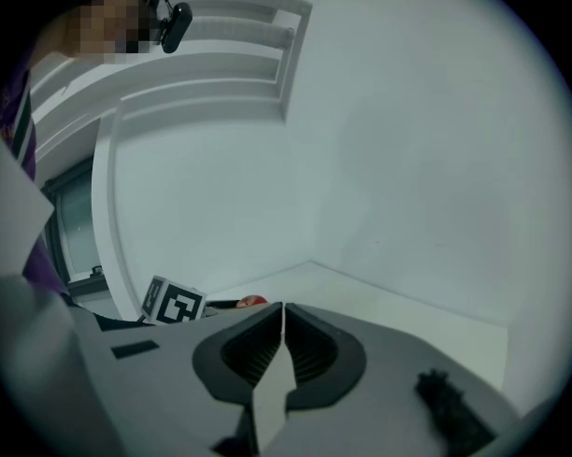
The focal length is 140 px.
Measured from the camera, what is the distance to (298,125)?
0.613 metres

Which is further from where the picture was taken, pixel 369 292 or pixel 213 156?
pixel 213 156

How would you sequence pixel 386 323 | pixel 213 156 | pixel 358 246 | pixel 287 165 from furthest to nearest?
pixel 287 165, pixel 213 156, pixel 358 246, pixel 386 323

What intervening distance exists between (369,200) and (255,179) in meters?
0.516

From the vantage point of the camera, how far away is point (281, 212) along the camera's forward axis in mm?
738

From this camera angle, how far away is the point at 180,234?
531mm

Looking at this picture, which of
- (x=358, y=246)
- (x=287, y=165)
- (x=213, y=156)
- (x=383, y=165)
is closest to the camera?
(x=383, y=165)

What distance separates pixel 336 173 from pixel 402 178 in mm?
239

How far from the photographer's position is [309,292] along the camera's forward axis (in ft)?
1.554

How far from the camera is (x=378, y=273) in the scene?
0.398 metres

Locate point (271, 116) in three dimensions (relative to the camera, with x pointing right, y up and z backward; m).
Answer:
(-0.082, 0.650, -0.693)

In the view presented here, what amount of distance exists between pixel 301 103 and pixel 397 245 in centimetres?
71.5

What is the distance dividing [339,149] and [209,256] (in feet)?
2.250

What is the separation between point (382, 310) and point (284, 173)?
0.728 m

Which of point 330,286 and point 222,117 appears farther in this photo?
point 222,117

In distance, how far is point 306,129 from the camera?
0.574 m

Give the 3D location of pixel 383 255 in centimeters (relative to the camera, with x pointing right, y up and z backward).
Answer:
(29.9, -8.1, -37.7)

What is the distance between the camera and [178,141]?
0.500m

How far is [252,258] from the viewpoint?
67.9cm

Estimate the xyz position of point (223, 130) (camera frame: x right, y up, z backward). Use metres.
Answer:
(-0.307, 0.491, -0.589)

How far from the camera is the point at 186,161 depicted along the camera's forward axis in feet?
1.727

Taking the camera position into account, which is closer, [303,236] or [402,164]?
[402,164]

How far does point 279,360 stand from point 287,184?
0.732 metres
